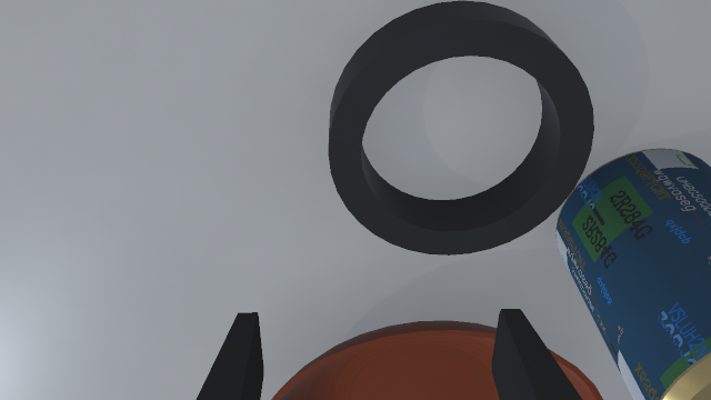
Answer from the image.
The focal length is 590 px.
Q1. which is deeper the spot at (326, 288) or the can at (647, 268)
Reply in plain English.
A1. The spot at (326, 288), by depth.

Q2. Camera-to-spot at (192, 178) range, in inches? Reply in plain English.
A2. It's 10.1 in away.

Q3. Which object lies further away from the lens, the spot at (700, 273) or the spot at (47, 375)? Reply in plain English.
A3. Farther: the spot at (47, 375)

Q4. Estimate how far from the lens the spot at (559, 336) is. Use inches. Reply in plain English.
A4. 12.5 in, roughly.

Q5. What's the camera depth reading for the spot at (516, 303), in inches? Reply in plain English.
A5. 11.9 in, roughly.

